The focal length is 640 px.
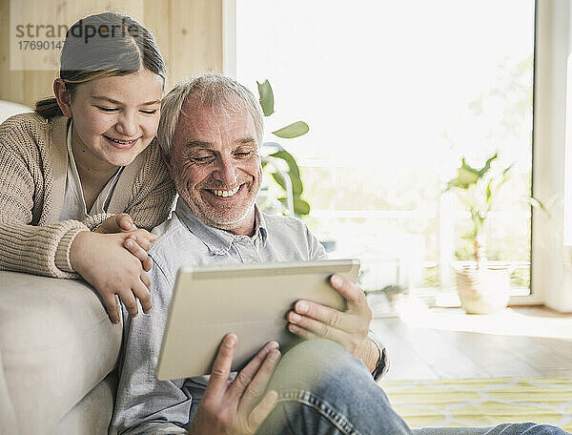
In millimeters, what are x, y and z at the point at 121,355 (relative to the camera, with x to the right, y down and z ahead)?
(-292, 244, 1129)

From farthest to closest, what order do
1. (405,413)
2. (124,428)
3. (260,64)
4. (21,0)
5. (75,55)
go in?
(260,64) > (21,0) > (405,413) > (75,55) > (124,428)

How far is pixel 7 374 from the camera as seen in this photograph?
2.48ft

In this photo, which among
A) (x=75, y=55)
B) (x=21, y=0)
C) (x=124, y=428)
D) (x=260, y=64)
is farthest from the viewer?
(x=260, y=64)

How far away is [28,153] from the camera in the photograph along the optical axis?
4.00 ft

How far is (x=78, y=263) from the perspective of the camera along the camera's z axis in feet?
3.22

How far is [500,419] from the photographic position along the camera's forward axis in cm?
232

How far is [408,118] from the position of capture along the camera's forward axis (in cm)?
386

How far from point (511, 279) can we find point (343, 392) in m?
3.43

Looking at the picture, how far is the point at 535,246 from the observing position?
4098 millimetres

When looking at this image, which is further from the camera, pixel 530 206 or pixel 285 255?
pixel 530 206

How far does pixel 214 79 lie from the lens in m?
1.30

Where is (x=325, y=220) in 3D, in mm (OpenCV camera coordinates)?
(236, 20, 3801)

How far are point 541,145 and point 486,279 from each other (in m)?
0.97

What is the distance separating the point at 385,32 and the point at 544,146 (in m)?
1.26

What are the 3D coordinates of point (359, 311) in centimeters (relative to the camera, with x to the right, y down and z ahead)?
(12, 15, 101)

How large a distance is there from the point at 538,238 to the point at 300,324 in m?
3.53

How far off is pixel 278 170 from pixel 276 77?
1.17 meters

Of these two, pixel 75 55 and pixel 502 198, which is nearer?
pixel 75 55

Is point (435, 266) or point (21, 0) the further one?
point (435, 266)

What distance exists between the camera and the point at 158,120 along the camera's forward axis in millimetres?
1297

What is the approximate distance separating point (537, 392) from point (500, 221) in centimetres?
158

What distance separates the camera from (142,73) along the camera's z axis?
124 centimetres
